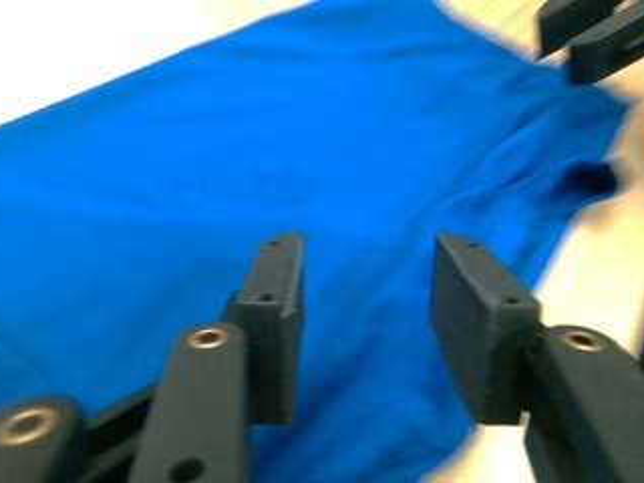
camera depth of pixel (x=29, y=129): 18 cm
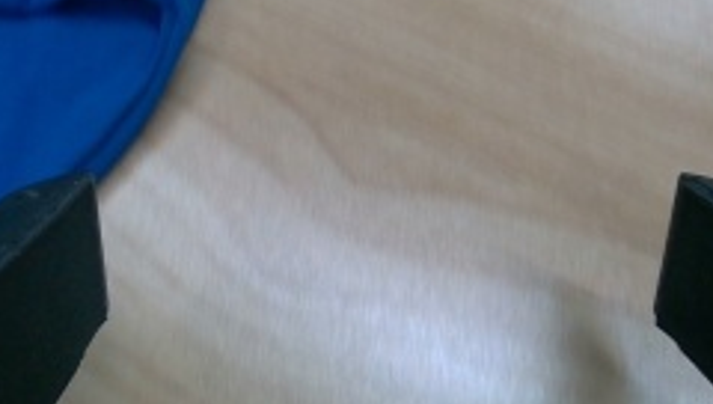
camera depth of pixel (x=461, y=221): 12 cm
